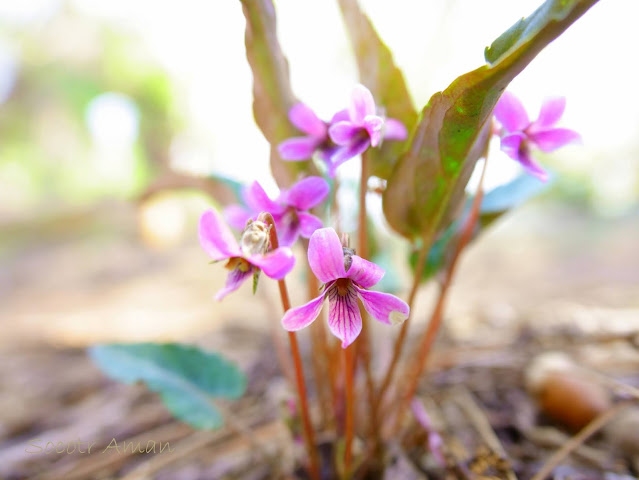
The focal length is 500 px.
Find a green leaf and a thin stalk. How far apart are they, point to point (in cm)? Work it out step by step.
Green leaf: at (175, 377), depth ≈ 10.1 cm
Thin stalk: at (364, 314), depth ≈ 8.9 cm
Offset across the image ≈ 4.0 cm
Depth offset = 10.1 - 8.9 = 1.2 cm
Total distance = sqrt(offset across the image^2 + depth offset^2) = sqrt(4.0^2 + 1.2^2) = 4.2 cm
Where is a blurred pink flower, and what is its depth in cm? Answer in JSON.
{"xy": [283, 208], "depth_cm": 7.7}
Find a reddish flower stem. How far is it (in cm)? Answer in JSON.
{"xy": [438, 311], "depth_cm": 9.8}
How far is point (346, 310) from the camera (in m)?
0.07
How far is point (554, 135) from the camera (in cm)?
7.7
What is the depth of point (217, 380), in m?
0.10
